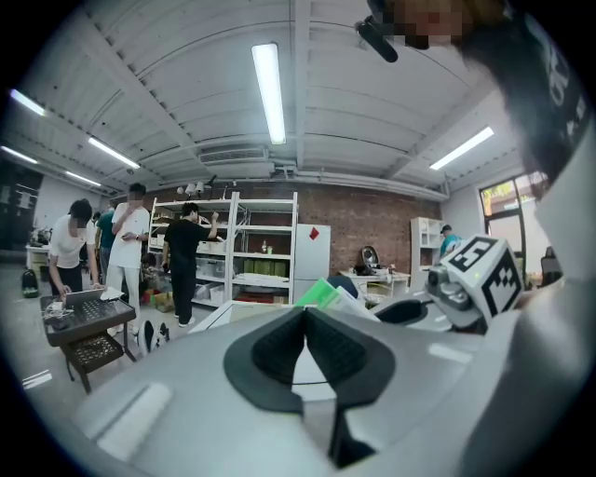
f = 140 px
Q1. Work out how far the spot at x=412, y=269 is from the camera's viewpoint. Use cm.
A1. 261.4 cm

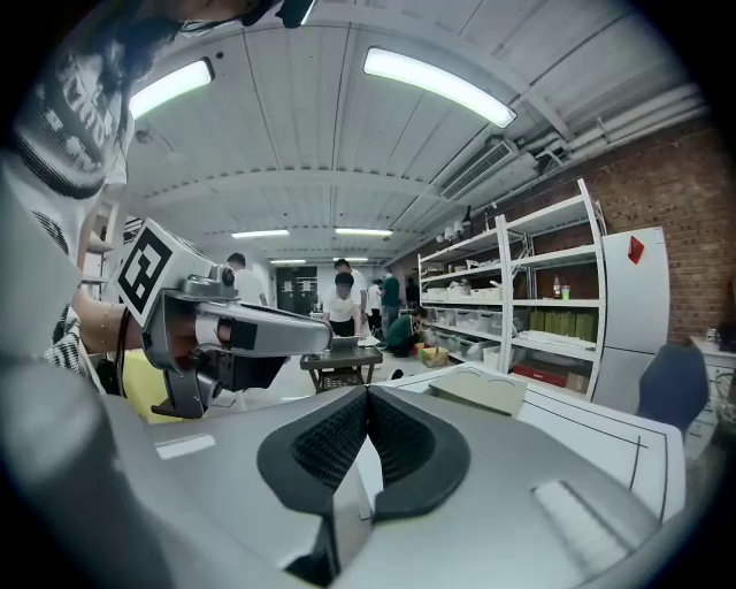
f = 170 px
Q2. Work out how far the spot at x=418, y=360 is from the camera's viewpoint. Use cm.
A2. 277.2 cm

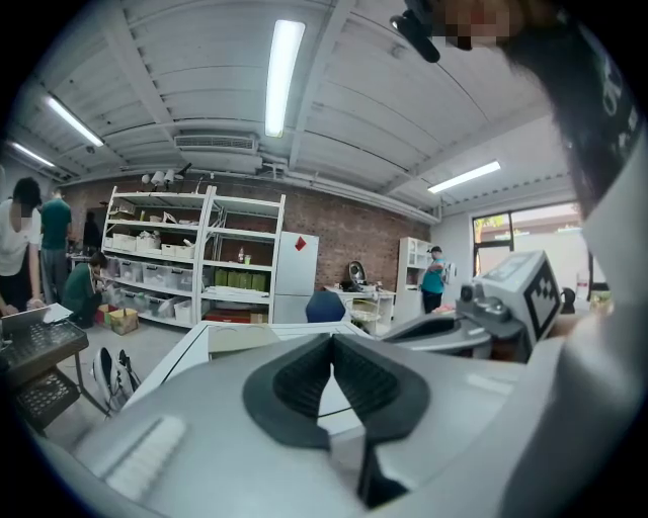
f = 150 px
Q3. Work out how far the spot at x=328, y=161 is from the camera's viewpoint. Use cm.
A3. 237.6 cm

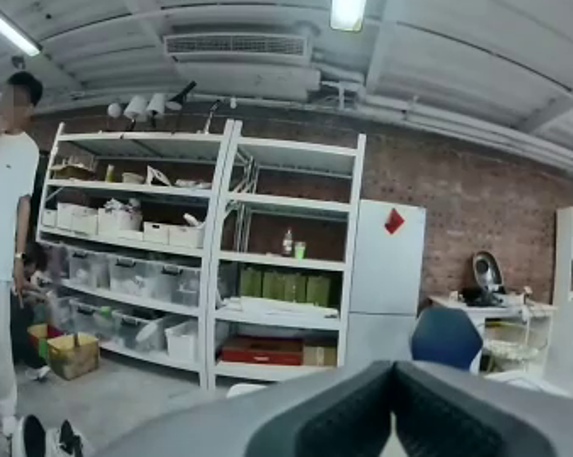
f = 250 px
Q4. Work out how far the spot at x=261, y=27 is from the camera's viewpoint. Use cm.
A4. 197.8 cm

